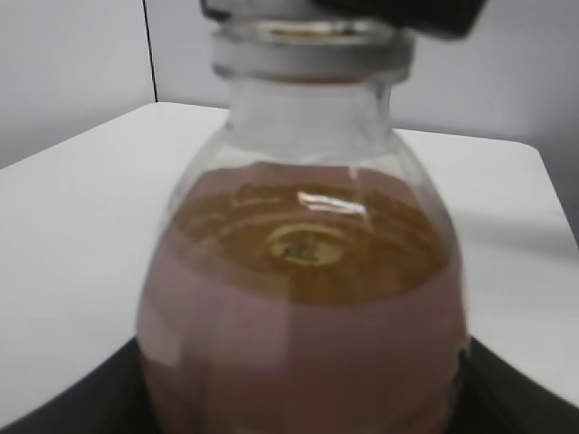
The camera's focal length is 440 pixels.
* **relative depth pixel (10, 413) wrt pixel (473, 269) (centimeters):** -13
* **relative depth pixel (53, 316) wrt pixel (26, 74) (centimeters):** -27
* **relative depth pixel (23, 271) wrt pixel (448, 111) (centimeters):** -28
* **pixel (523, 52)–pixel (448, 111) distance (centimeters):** 11
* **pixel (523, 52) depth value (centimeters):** 54
